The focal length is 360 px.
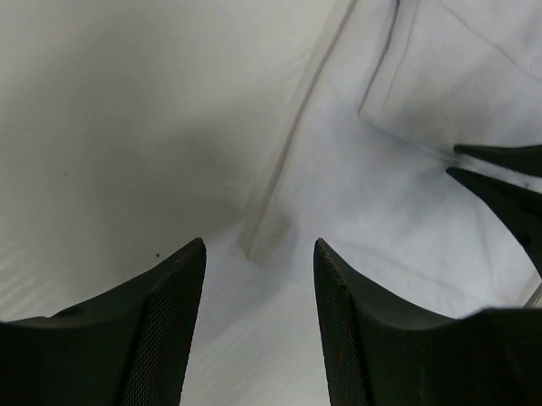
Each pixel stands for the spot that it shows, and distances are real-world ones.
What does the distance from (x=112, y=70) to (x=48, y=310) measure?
0.297 ft

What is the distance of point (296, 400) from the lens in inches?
8.45

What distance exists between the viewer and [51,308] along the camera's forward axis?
0.432 ft

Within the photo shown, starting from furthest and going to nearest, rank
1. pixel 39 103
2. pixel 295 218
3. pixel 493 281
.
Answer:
pixel 493 281, pixel 295 218, pixel 39 103

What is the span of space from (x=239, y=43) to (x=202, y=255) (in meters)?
0.086

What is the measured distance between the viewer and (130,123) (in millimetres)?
130

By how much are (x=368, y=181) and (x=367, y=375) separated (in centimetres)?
14.8

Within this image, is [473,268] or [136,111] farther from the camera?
[473,268]

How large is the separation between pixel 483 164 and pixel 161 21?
8.77 inches

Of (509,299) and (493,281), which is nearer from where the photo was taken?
(493,281)

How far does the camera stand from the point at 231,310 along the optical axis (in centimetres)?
17.4

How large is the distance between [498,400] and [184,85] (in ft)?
0.437

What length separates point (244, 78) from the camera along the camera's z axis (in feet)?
0.487

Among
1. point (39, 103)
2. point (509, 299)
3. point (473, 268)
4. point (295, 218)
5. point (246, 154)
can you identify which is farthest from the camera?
point (509, 299)

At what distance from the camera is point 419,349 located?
4.6 centimetres

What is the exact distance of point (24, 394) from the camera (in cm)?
4.6

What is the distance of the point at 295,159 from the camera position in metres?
0.170

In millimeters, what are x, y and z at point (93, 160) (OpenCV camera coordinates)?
(-63, -15, 127)

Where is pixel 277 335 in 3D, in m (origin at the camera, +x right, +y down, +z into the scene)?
(0.003, 0.072, 0.193)

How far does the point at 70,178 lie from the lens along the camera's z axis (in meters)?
0.125

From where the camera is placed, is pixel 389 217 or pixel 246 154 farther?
pixel 389 217

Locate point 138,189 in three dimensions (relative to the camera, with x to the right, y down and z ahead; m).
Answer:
(-0.051, -0.005, 0.138)

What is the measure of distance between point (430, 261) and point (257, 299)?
0.454 feet
